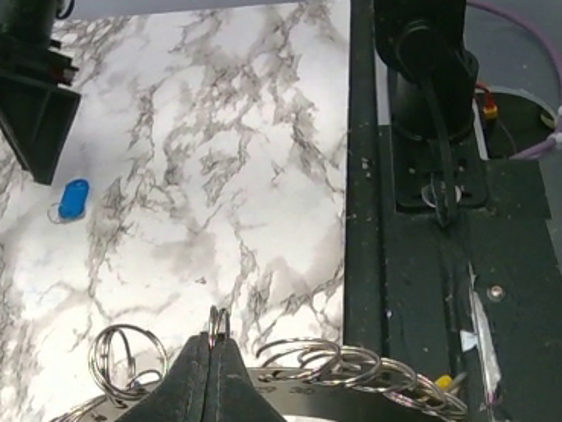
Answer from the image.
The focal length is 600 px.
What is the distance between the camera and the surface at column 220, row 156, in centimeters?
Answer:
55.4 centimeters
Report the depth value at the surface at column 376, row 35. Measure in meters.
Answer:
0.446 meters
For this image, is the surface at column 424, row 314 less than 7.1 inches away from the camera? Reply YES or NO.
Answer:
NO
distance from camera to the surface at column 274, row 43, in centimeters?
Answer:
67.5 centimeters
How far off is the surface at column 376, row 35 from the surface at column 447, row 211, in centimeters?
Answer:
14.0 centimeters
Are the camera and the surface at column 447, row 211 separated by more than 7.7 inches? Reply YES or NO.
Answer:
YES
